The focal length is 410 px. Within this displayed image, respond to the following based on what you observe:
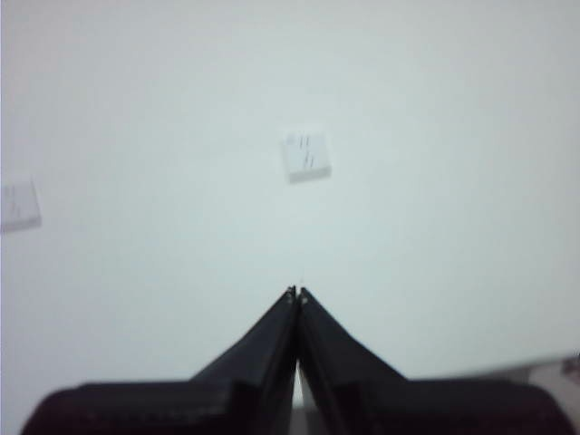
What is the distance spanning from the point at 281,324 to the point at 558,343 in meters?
0.985

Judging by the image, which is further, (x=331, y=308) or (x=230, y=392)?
(x=331, y=308)

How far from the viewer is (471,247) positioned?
84.7cm

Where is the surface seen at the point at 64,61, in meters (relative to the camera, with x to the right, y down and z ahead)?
(-0.441, -0.298, 0.786)

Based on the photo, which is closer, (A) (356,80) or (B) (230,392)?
(B) (230,392)

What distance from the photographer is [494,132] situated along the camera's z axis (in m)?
0.845

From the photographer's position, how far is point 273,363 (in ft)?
0.280

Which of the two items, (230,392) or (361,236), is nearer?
(230,392)

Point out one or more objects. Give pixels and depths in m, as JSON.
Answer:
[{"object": "blurred socket", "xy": [305, 153], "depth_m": 0.823}]

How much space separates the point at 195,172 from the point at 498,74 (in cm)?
64.3

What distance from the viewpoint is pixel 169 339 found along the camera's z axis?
825 millimetres

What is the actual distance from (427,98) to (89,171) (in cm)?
68.1

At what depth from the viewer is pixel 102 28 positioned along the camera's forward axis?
0.788 m

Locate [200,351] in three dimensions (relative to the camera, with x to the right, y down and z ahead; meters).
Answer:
(-0.193, 0.269, 0.830)

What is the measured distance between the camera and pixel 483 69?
83.6 cm

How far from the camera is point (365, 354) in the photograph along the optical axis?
0.289 ft

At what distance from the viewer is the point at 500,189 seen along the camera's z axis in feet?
2.782

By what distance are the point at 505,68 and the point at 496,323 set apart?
526 mm
